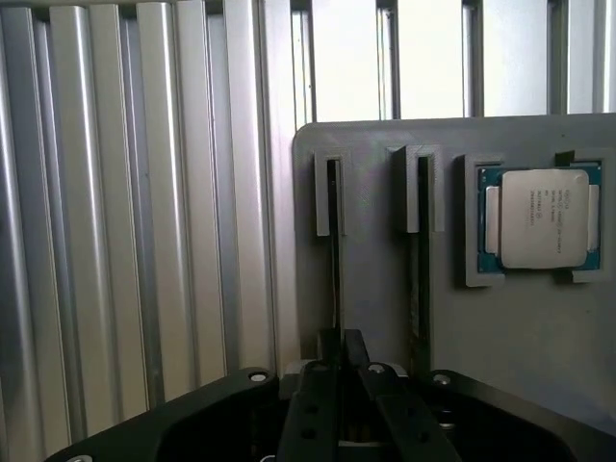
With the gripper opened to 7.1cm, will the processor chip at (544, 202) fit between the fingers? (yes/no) yes
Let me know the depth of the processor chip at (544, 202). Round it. Approximately 0.16m.
